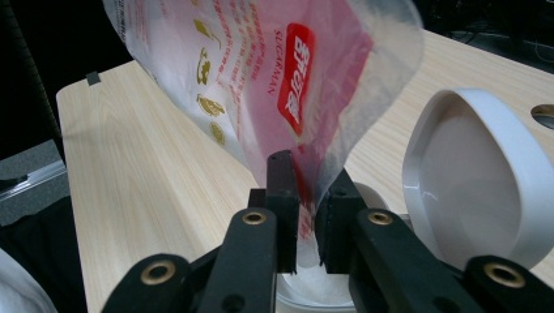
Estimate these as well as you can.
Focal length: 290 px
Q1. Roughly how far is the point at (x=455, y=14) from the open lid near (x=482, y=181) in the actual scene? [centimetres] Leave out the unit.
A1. 187.9

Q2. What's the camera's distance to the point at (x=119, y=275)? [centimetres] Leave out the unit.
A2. 26.3

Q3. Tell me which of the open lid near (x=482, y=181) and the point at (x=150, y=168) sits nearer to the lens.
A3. open lid near (x=482, y=181)

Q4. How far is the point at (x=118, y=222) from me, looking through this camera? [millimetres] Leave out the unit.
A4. 303

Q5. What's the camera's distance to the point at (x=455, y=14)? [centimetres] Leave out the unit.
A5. 155.0

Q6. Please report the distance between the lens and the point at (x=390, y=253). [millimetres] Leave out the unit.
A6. 58

